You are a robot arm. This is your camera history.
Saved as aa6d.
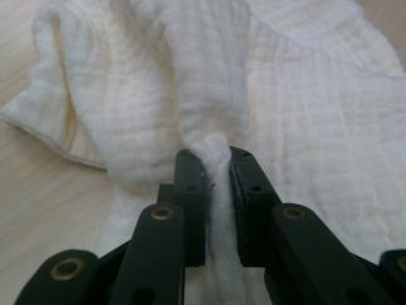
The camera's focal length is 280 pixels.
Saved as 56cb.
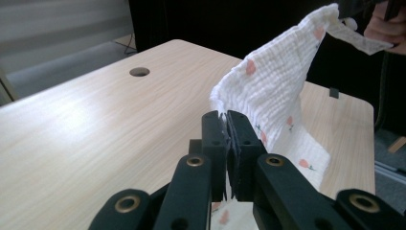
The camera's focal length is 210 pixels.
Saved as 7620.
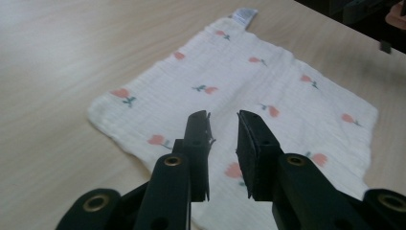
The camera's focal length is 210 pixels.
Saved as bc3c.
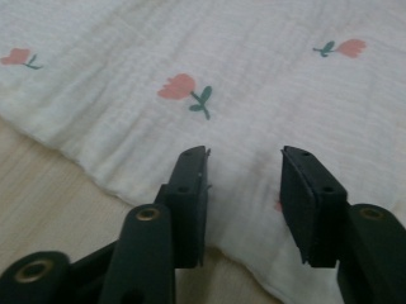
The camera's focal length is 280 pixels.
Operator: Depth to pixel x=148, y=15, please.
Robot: 16.4 cm.
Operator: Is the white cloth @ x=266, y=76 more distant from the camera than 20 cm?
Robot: No.
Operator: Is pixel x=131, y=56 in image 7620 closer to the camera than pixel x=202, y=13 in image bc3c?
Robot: No.
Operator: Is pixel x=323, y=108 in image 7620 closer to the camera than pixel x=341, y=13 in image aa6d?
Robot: No.
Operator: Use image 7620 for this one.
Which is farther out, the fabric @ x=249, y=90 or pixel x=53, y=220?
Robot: The fabric @ x=249, y=90.
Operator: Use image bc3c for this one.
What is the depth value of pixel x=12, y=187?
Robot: 11.5 cm.
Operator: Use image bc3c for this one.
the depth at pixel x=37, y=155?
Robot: 12.1 cm.
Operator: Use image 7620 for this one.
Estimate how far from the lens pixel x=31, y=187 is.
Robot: 15.6 cm.
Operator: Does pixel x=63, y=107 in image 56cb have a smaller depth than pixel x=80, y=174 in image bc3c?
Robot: No.
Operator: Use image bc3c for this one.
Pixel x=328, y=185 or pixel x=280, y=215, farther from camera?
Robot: Pixel x=280, y=215.
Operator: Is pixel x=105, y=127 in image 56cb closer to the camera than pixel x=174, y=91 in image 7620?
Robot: No.
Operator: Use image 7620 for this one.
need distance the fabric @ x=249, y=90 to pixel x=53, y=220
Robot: 23.1 cm.
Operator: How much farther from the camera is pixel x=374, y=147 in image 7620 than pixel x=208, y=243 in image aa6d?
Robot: 16.5 cm.
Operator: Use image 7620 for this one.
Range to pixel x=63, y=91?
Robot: 21.3 cm.
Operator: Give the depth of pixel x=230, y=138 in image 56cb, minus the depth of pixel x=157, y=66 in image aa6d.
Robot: -2.5 cm.
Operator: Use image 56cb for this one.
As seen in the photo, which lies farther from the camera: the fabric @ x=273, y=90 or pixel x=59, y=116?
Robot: Pixel x=59, y=116.
